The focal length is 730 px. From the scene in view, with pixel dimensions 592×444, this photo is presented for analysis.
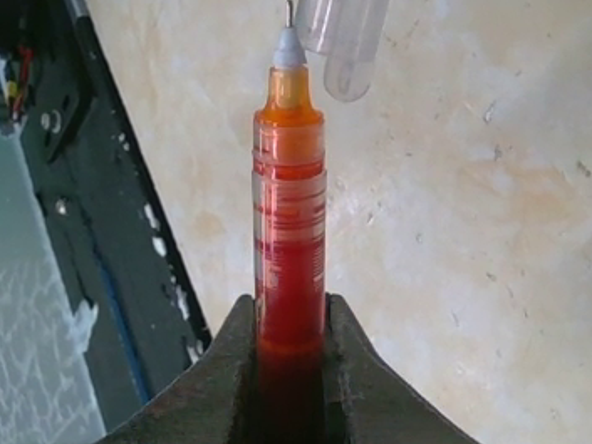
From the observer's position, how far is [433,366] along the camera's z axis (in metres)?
0.230

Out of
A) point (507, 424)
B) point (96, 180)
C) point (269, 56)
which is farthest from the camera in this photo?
point (96, 180)

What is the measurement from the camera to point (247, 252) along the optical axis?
0.993ft

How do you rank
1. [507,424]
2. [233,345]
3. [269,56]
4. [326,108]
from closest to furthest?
[233,345]
[507,424]
[326,108]
[269,56]

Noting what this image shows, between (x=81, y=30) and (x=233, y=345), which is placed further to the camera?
(x=81, y=30)

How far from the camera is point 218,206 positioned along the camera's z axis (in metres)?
0.316

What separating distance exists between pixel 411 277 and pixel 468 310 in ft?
0.079

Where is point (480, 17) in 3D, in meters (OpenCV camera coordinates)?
(0.053, -0.058, 0.204)

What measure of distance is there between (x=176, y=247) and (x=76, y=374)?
137 millimetres

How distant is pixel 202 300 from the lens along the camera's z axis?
1.097 ft

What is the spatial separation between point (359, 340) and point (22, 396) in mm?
462

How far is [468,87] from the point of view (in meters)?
0.209

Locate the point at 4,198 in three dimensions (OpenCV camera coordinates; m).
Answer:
(-0.204, -0.017, 0.513)

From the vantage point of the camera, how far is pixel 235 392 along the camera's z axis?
0.093m

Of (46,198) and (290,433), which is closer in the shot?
(290,433)

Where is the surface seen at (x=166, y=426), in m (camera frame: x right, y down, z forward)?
(-0.014, 0.023, 0.082)

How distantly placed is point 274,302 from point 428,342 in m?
0.137

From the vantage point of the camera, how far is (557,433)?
0.197 metres

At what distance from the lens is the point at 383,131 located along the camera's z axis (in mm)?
238

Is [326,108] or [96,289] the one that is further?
[96,289]

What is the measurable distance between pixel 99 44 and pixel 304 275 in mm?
336

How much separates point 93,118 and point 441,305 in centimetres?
25.3

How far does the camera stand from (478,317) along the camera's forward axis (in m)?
0.214
